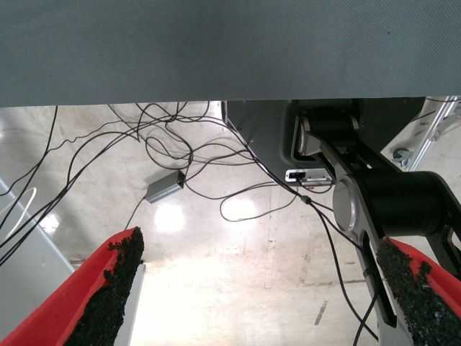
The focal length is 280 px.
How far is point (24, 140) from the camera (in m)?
1.235
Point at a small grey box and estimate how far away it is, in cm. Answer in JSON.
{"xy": [171, 183], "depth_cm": 135.2}
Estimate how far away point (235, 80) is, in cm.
18.5
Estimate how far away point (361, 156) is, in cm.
74.5
